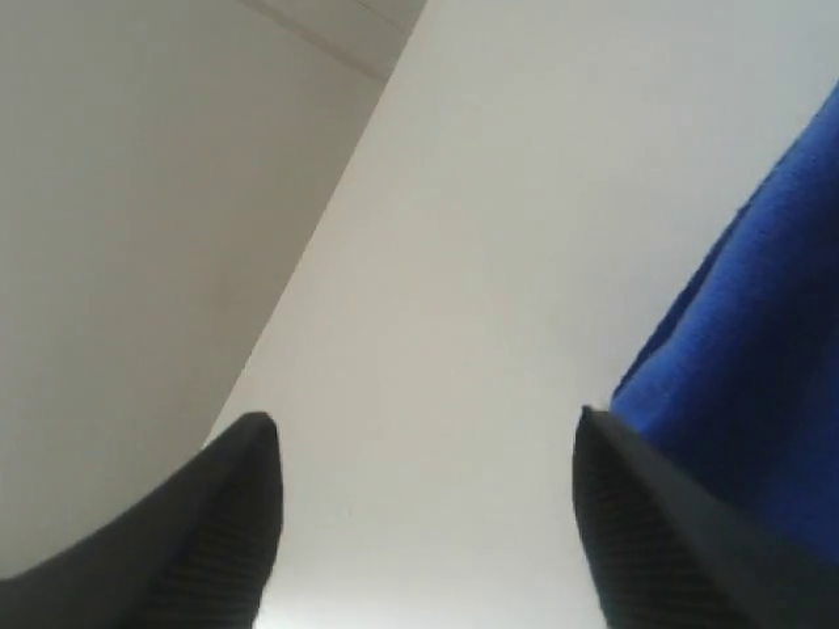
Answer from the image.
How do I reposition the tool tip sideways and up or down so it's aimed at the blue cloth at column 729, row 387? Measure in cm.
6.7 to the right; 0.1 up

Along the approach axis, how far is the blue cloth ahead of the jaws? Measure in cm. Number only.
2.5

